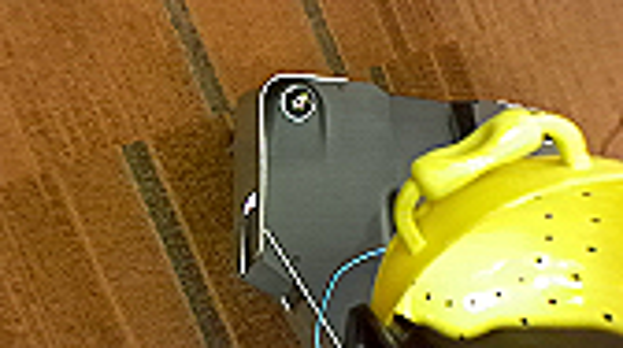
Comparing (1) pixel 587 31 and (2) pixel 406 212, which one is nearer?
(2) pixel 406 212

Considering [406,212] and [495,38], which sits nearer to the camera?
[406,212]

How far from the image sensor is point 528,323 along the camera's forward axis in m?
0.145

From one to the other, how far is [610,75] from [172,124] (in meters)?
1.605

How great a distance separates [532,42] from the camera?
3.897 feet

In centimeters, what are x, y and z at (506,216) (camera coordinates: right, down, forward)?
(8.1, 1.8, 14.0)

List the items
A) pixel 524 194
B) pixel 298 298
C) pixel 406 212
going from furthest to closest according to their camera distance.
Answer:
pixel 298 298, pixel 406 212, pixel 524 194

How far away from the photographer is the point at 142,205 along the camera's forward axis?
0.701m

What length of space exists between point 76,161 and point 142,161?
0.398ft

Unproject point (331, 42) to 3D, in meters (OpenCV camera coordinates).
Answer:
(0.055, -0.355, 0.905)

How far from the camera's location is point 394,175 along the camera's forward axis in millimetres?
557

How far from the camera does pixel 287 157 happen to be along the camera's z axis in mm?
489

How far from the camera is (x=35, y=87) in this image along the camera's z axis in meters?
0.666

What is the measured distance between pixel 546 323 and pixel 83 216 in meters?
0.762

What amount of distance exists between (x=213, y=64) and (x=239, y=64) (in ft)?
0.198

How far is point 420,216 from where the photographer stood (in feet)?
0.464

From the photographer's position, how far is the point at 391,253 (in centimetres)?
15.0
